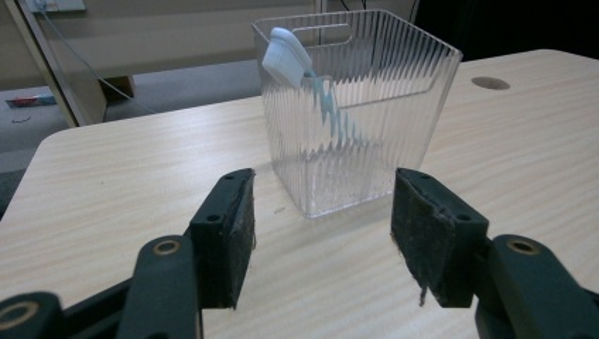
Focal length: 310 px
Let me know the depth of the pale blue toothbrush at (300, 69). Reply in plain English.
That's 0.5 feet.
depth from camera for the spot at pixel (437, 325)
Reply in plain English.
It's 0.5 feet away.
What is the distance between the camera and the spot at pixel (102, 95)? Reply in plain English.
Roughly 6.0 feet from the viewpoint.
the spot at pixel (58, 116) further from lens than the spot at pixel (58, 100)
Yes
Camera-to-spot at pixel (34, 288) range? Reply in plain English.
The camera is 0.6 feet from the spot at pixel (34, 288).
For the log: distance between the spot at pixel (16, 43) and the pale blue toothbrush at (300, 69)? Reply in plain English.
Roughly 5.0 feet in a straight line.
Give an estimate of the distance between the spot at pixel (58, 116) and the spot at pixel (102, 95). Reply in plain English.
Looks like 0.9 feet.
